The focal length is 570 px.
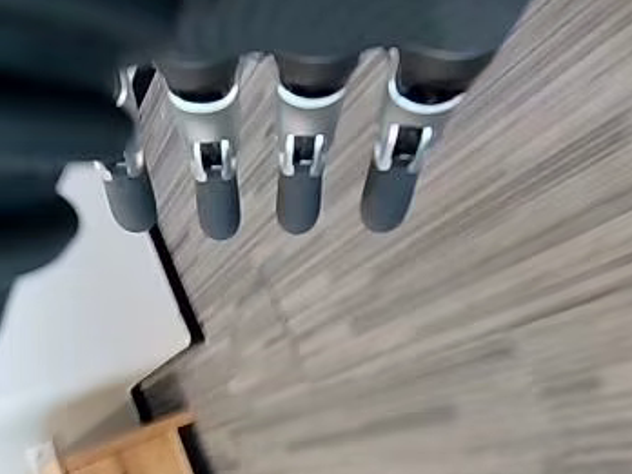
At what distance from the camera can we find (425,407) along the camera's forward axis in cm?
85.2

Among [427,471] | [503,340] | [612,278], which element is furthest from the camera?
[427,471]

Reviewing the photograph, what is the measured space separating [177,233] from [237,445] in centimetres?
47.8

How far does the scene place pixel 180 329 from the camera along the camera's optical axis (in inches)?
48.20

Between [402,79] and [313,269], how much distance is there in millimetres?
843

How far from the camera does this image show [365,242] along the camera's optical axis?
2.876 ft

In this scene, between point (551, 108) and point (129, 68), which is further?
point (551, 108)

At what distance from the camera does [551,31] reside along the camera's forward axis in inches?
26.43

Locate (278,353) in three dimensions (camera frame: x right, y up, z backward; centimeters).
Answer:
(-6.7, -21.4, -104.4)

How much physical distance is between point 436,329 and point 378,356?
0.12 meters

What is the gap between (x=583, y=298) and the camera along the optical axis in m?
0.69

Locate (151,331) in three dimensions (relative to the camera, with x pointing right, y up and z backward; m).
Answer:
(-0.352, -0.201, -1.189)

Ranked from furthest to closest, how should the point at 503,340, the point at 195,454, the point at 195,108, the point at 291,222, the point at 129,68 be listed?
the point at 195,454 > the point at 503,340 > the point at 291,222 > the point at 195,108 > the point at 129,68

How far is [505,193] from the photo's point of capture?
0.73 metres

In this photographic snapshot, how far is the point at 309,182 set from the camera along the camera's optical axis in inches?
6.95

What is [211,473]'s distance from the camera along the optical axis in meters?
1.29

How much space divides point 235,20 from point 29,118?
0.04m

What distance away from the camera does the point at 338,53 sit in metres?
0.10

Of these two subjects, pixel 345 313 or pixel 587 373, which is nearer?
pixel 587 373

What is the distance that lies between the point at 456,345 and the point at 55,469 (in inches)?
34.42

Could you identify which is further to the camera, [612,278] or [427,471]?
[427,471]

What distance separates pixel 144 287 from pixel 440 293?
66.7 centimetres

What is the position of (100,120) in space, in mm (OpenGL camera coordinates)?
(-26, 14, -69)
